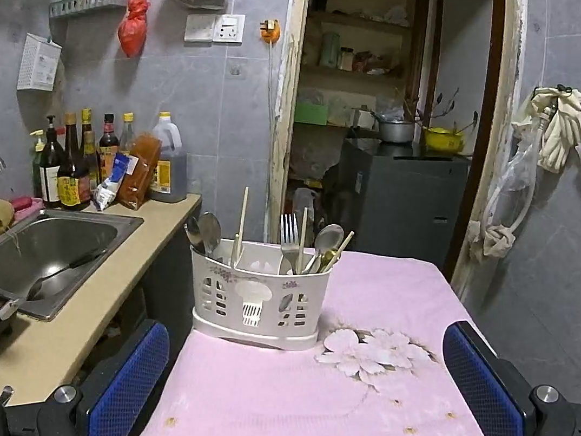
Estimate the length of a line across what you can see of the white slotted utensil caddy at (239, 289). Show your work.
True size ≈ 17.4 cm
Opposite edges: (194, 282), (322, 304)
Size in pixels = √((322 - 194)² + (304 - 282)²) = 130 px
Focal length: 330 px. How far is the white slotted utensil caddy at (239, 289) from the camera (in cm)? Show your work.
Depth = focal length · true size / size in pixels = 330 · 17.4 / 130 = 44.2 cm
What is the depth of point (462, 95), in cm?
148.4
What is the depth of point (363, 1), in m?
1.88
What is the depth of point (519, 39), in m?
0.80
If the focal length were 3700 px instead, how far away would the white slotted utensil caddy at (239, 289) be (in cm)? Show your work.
Depth = focal length · true size / size in pixels = 3700 · 17.4 / 130 = 495.2 cm
